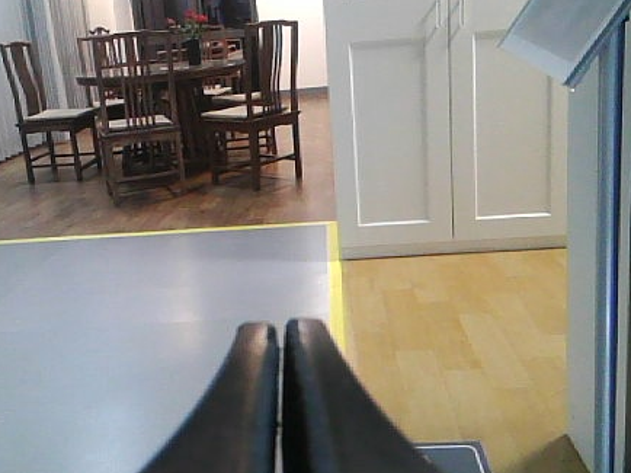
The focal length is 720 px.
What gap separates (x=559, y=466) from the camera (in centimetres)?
164.2

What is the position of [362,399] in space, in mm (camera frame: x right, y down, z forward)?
(6, 20, 90)

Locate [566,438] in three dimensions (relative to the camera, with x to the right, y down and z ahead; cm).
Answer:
(58.0, 46.8, 173.2)

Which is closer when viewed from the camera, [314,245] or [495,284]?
[495,284]

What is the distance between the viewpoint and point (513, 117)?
273.6 cm

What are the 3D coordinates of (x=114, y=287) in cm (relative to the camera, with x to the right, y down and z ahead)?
(-81.9, 20.8, 287.8)

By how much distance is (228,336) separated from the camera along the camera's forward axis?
7.768 ft

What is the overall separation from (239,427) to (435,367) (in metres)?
2.065

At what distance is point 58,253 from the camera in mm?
3444

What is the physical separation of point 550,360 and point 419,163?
1013 millimetres

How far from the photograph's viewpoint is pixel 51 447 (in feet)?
6.064

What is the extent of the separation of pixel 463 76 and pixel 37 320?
1.847 m

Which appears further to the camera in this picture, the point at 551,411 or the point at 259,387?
the point at 551,411

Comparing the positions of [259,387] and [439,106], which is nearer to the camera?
[259,387]

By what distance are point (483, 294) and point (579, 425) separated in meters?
0.849

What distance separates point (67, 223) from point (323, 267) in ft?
5.977

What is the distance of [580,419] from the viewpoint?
1.694m

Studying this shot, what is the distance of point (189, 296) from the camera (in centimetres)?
270.8

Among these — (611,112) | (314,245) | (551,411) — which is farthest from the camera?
(314,245)

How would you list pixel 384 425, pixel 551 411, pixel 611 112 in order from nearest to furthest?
pixel 384 425, pixel 611 112, pixel 551 411

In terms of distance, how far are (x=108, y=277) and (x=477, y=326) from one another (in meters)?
1.568

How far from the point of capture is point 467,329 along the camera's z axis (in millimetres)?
2282

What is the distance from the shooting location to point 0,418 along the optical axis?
6.625ft
